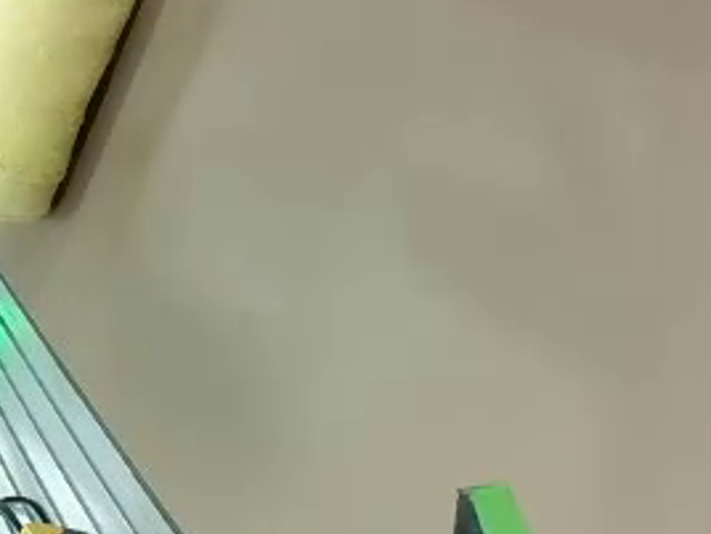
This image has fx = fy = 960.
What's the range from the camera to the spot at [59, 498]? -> 715 millimeters
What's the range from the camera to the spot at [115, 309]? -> 443 millimeters
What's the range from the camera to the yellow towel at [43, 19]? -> 457 millimeters
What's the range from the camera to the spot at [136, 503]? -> 644 millimeters
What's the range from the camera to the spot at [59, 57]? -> 467 millimeters
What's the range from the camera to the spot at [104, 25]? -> 477 millimeters
